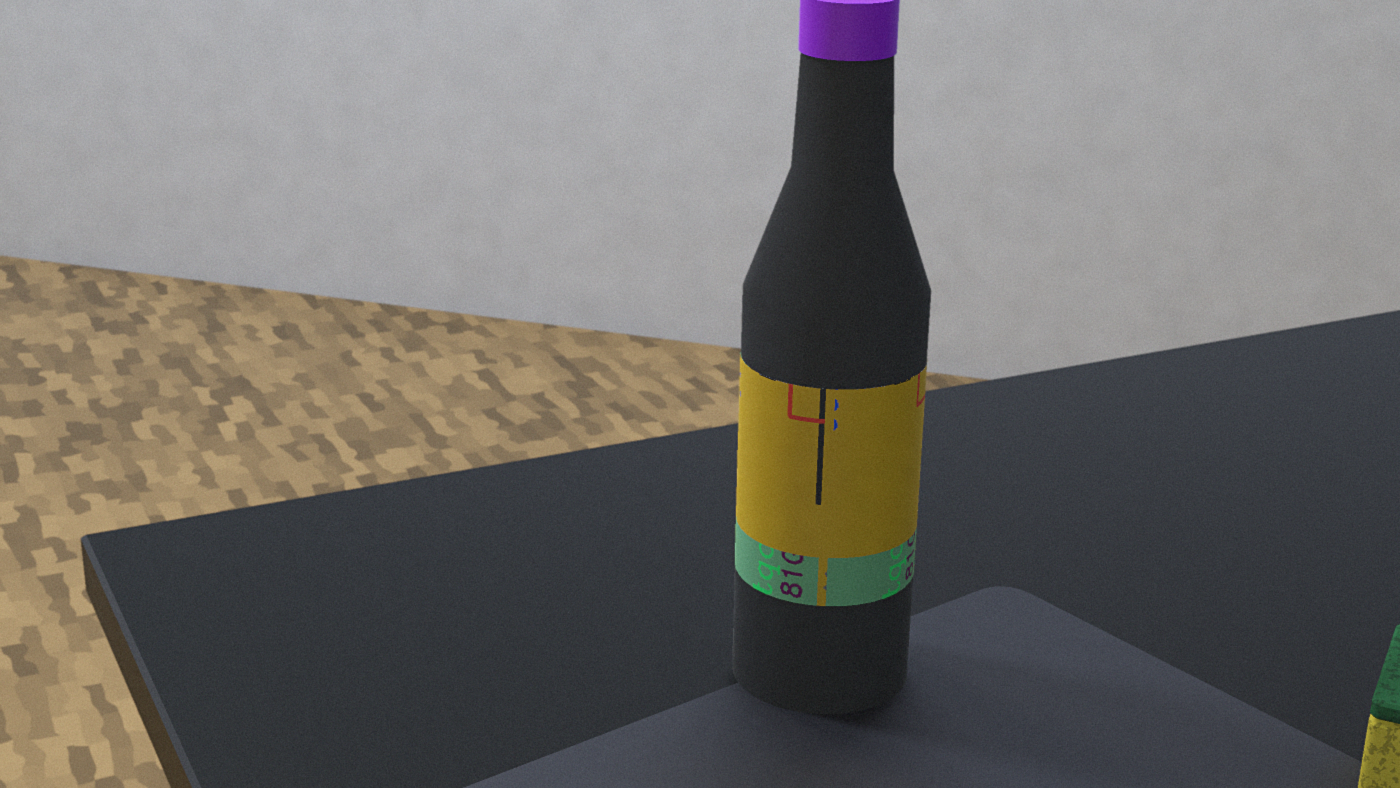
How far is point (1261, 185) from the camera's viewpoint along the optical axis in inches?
119.91

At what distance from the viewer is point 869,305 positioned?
0.61 m

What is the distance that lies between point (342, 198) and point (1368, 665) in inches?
117.94

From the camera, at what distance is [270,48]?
3476mm

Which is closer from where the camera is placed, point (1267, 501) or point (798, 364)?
point (798, 364)

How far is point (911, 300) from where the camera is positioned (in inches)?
24.33

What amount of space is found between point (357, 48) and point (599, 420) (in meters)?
0.83

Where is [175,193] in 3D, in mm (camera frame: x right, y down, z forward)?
(-953, -364, 3638)

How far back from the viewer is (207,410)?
3.10 metres

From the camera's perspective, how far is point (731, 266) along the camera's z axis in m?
3.36

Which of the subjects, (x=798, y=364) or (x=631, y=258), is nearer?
(x=798, y=364)

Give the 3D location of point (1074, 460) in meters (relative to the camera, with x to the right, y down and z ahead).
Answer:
(0.162, 0.029, 0.867)

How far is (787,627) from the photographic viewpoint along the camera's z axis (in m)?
0.65

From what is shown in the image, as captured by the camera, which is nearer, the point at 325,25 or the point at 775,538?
the point at 775,538

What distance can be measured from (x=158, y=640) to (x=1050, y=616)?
0.32 m

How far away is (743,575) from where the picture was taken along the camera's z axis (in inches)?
26.02

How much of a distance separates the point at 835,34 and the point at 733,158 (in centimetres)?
271.0
